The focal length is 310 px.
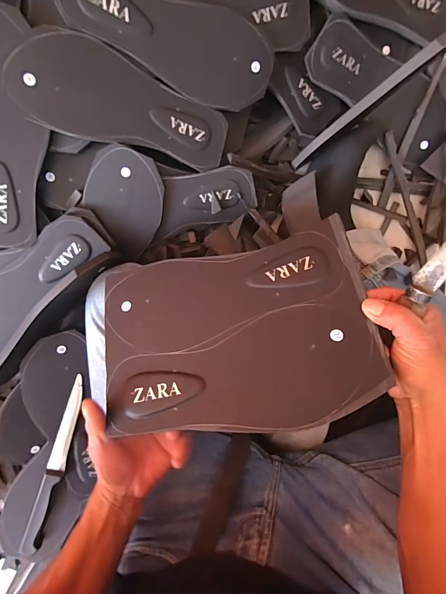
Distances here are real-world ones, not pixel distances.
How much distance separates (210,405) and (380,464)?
245 millimetres

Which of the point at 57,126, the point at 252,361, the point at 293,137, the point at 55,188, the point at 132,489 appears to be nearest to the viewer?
the point at 252,361

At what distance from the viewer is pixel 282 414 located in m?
0.264

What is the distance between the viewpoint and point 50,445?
1.495ft

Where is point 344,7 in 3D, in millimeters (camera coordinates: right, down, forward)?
(160, -380, 410)

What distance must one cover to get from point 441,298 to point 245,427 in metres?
0.351

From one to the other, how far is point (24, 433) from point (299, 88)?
2.082 feet

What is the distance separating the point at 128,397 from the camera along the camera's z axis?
29.6cm

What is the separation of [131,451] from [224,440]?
12.0 cm

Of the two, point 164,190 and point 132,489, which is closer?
point 132,489

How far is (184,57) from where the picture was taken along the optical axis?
382mm

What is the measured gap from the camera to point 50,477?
450mm

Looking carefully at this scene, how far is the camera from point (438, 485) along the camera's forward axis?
273mm

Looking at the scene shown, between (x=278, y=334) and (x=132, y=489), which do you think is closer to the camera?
(x=278, y=334)

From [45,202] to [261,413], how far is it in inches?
15.19

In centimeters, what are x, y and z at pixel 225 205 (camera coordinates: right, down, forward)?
(0.4, -13.1, 44.8)

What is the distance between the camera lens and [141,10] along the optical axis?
0.352 meters

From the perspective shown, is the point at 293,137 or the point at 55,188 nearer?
the point at 55,188

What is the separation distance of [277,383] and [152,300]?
0.509ft

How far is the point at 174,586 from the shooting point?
38.6 centimetres

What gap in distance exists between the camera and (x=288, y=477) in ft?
1.279

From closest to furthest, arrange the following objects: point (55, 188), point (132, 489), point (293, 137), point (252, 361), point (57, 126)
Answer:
1. point (252, 361)
2. point (132, 489)
3. point (57, 126)
4. point (55, 188)
5. point (293, 137)

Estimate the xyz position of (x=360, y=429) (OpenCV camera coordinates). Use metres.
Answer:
(0.193, 0.186, 0.435)
